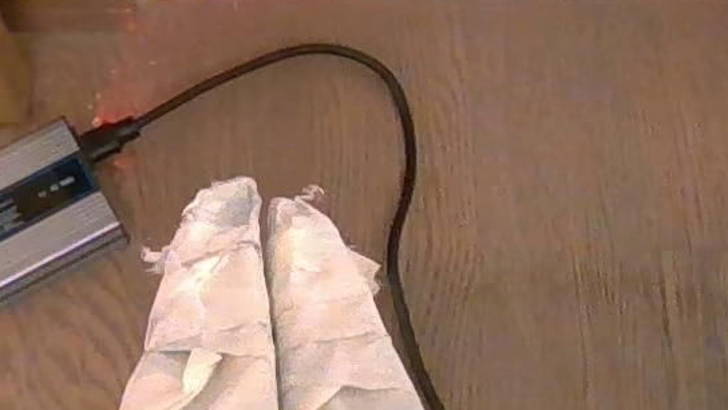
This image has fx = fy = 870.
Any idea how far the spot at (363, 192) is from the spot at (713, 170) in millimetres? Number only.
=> 285
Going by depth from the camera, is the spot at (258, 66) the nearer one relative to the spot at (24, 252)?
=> nope
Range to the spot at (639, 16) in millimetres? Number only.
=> 830
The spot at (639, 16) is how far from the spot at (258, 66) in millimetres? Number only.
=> 331
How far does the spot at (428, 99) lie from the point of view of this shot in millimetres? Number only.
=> 780
